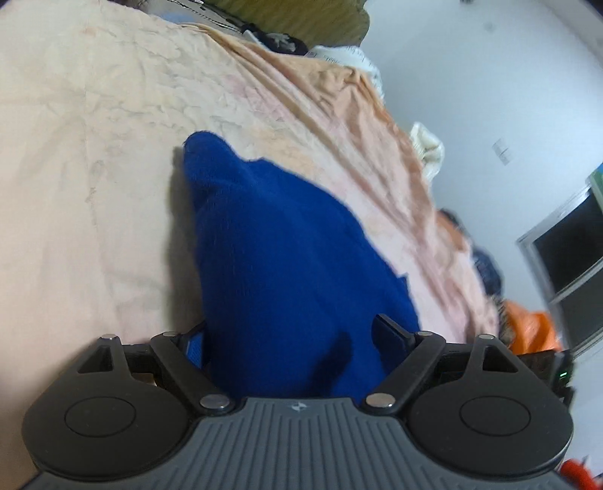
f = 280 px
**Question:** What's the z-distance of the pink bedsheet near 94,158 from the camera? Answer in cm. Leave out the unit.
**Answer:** 14.1

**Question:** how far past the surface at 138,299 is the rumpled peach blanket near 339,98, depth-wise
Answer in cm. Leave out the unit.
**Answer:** 48.3

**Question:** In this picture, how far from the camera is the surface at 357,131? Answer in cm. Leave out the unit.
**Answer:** 59.3

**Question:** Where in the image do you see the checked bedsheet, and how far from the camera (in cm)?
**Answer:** No checked bedsheet in this image

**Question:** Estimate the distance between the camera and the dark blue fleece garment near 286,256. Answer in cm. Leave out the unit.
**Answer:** 13.7

